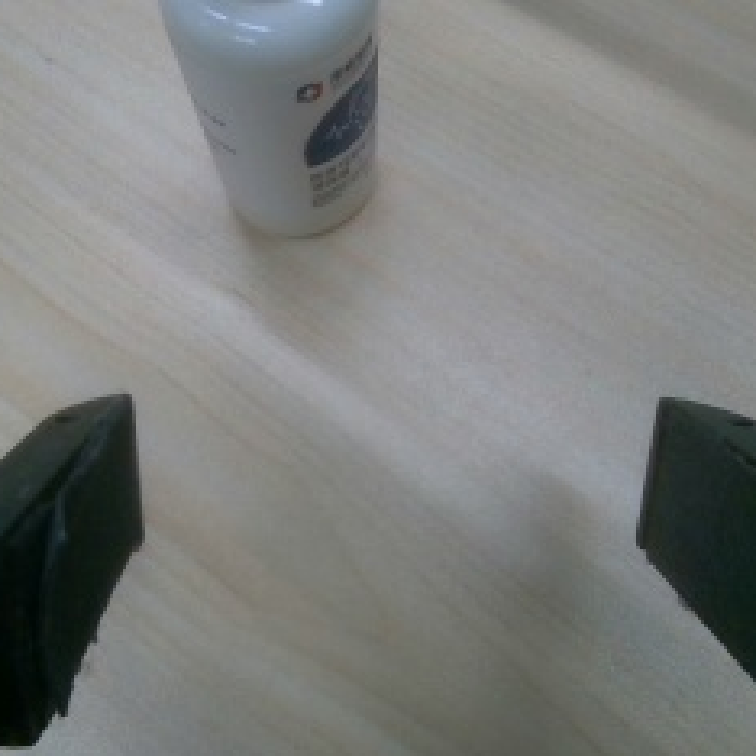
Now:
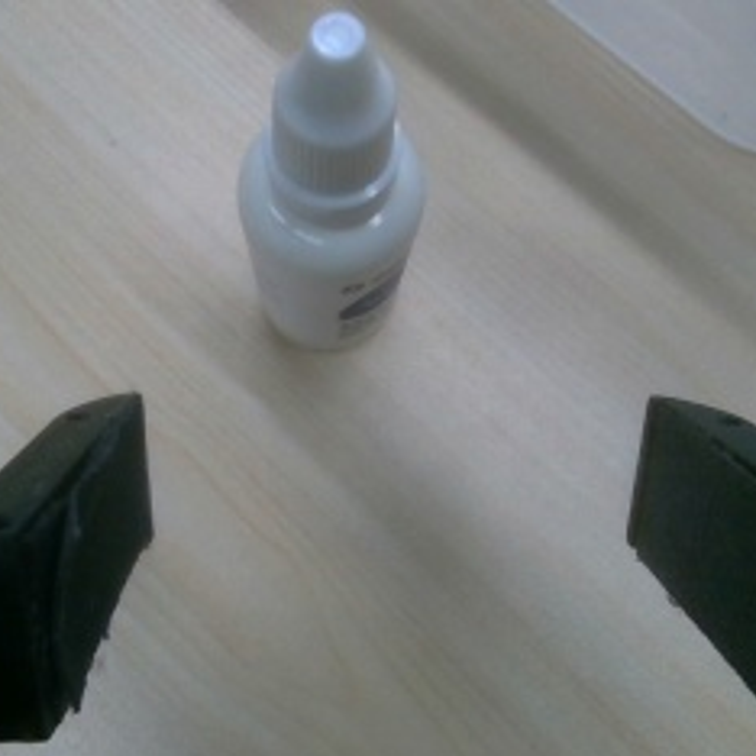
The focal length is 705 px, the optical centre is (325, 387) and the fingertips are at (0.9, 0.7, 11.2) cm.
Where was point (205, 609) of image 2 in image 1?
[197, 543]
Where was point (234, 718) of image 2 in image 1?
[246, 669]
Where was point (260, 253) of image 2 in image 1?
[197, 66]
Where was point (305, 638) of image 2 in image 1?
[319, 562]
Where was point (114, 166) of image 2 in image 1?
[53, 82]
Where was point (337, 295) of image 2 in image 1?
[294, 107]
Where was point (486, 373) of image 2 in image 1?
[495, 238]
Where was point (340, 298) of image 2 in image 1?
[299, 113]
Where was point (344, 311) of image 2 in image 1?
[309, 145]
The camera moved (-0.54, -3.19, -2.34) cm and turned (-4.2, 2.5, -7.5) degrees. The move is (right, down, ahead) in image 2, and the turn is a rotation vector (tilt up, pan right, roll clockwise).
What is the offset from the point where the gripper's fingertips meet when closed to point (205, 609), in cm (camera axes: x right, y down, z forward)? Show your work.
Same point in image 1: (197, 543)
Lens distortion: small
With the camera's turn undone = (197, 543) rotated by (4.2, -2.5, 7.5) degrees = (151, 471)
Parallax in y = 471 - 609 = -138 px
Pixels from centre = 471 - 387 = 84 px
Depth = (focal length · move down - pixels from centre · move ahead) / parallax = (705 · (-3.19) - 84 · (-2.34)) / (-138) = (-2248.95 - (-196.56)) / (-138) = -2052.39 / (-138) = 14.9 cm
Right of the camera = (x - centre x) · depth / focal length = (205 - 325) · 14.9 / 705 = -2.5 cm
Down from the camera = (y - centre y) · depth / focal length = (609 - 387) · 14.9 / 705 = 4.7 cm
From the fingertips = (right, down, depth) - fingertips = (-2.5, 4.7, 14.9) - (0.9, 0.7, 11.2) = (-3.4, 4.0, 3.7) cm
Between the fingers? no
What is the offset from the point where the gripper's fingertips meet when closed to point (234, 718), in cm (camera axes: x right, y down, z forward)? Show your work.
Same point in image 1: (246, 669)
Lens distortion: small
With the camera's turn undone = (246, 669) rotated by (4.2, -2.5, 7.5) degrees = (185, 598)
Parallax in y = 598 - 718 = -120 px
Pixels from centre = 598 - 387 = 211 px
Depth = (focal length · move down - pixels from centre · move ahead) / parallax = (705 · (-3.19) - 211 · (-2.34)) / (-120) = (-2248.95 - (-493.74)) / (-120) = -1755.21 / (-120) = 14.6 cm
Right of the camera = (x - centre x) · depth / focal length = (234 - 325) · 14.6 / 705 = -1.9 cm
Down from the camera = (y - centre y) · depth / focal length = (718 - 387) · 14.6 / 705 = 6.9 cm
From the fingertips = (right, down, depth) - fingertips = (-1.9, 6.9, 14.6) - (0.9, 0.7, 11.2) = (-2.8, 6.2, 3.4) cm
Between the fingers? no
